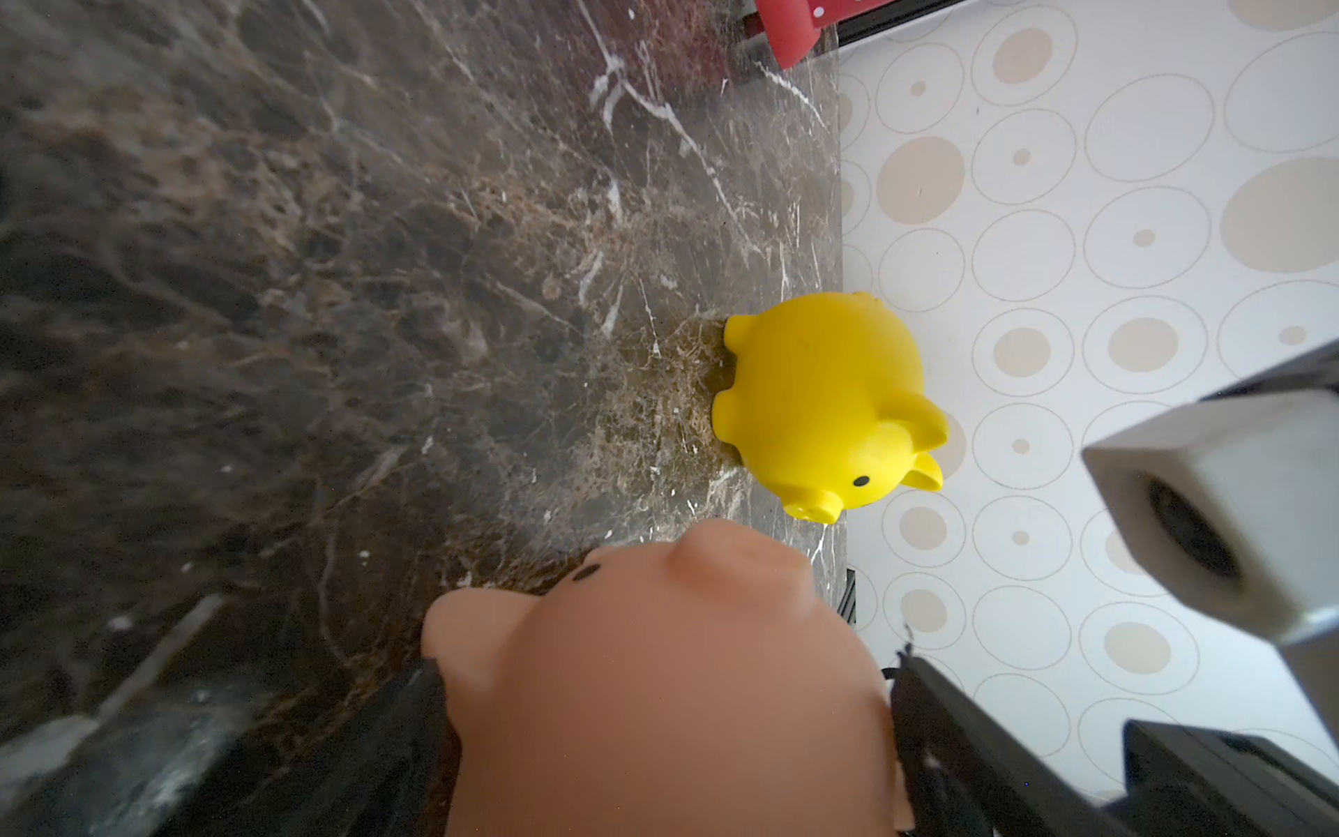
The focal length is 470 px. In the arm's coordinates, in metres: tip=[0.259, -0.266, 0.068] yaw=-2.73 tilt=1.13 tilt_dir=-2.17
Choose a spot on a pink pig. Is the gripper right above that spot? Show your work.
Pink pig: pixel (671, 699)
Spot straight below the gripper: (663, 683)
Error right in the image ≈ -0.015 m
Error up in the image ≈ 0.006 m (measured parallel to the ground, though from here the point appears below the landing spot)
Image right, in the arm's axes = (cos(yaw), sin(yaw)) = (cos(-2.73), sin(-2.73)) = (-0.916, -0.400)
Image up, in the arm's axes = (-sin(yaw), cos(yaw)) = (0.400, -0.916)
Move = error right × image right + error up × image up = -0.015 × (-0.916, -0.400) + 0.006 × (0.400, -0.916) = (0.016, 0.001) m
Target = tip + move = (0.259, -0.266) + (0.016, 0.001) = (0.275, -0.265) m
Length of the move = √(0.016² + 0.001²) = 0.016 m
Lined up (within 0.02 m)? 0.016 < 0.02, so yes
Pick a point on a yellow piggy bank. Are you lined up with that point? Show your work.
Yellow piggy bank: pixel (825, 413)
Spot straight below the gripper: (663, 683)
Error right in the image ≈ 0.145 m
Error up in the image ≈ 0.055 m
Image right, in the arm's axes = (cos(yaw), sin(yaw)) = (cos(-2.73), sin(-2.73)) = (-0.916, -0.400)
Image up, in the arm's axes = (-sin(yaw), cos(yaw)) = (0.400, -0.916)
Move = error right × image right + error up × image up = 0.145 × (-0.916, -0.400) + 0.055 × (0.400, -0.916) = (-0.111, -0.108) m
Target = tip + move = (0.259, -0.266) + (-0.111, -0.108) = (0.148, -0.374) m
Length of the move = √((-0.111)² + (-0.108)²) = 0.155 m
Lined up (within 0.02 m)? 0.155 ≥ 0.02, so no
